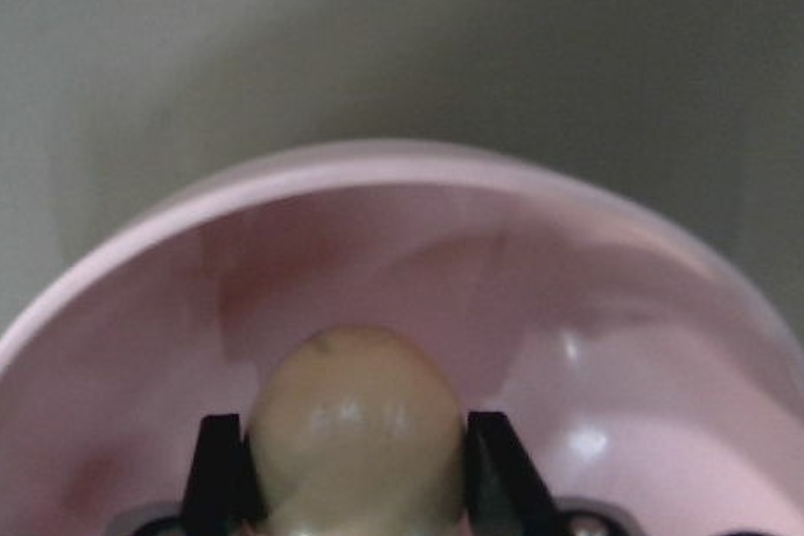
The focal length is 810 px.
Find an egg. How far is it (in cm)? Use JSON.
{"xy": [356, 421], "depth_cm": 13.3}
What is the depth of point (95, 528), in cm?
15.1
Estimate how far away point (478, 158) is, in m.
0.121
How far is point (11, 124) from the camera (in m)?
0.151
